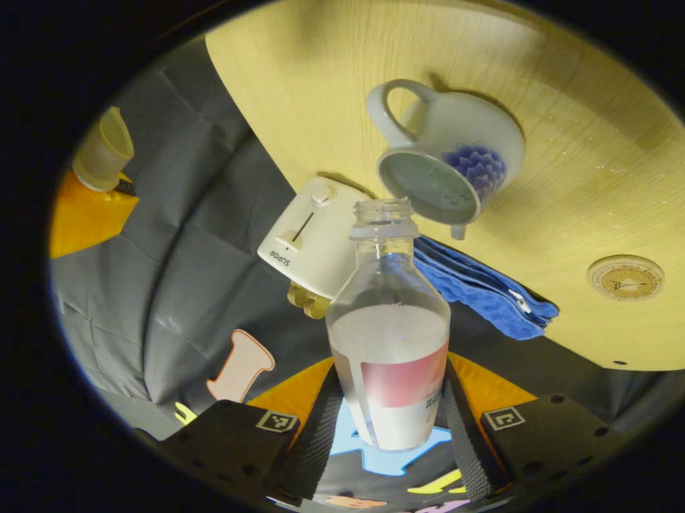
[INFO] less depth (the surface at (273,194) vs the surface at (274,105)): the surface at (274,105)
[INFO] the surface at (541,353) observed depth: 37.8cm
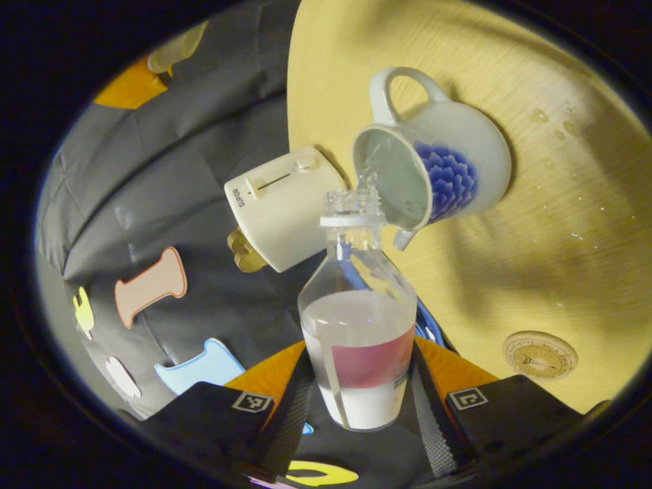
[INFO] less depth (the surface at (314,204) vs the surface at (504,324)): the surface at (504,324)
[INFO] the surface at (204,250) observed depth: 45.5cm
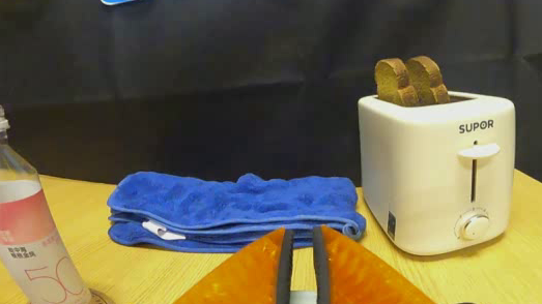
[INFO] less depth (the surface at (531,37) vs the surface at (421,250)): the surface at (421,250)
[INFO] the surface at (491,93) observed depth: 43.9cm
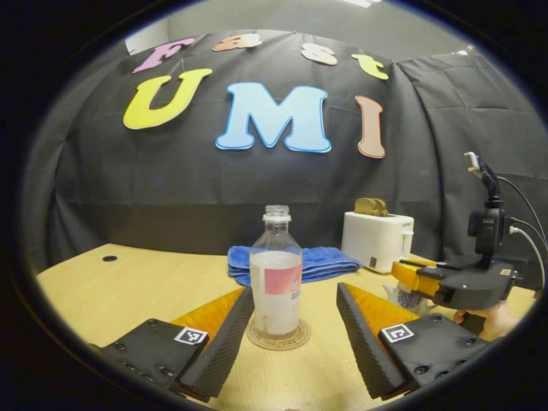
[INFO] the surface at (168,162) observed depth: 46.0cm
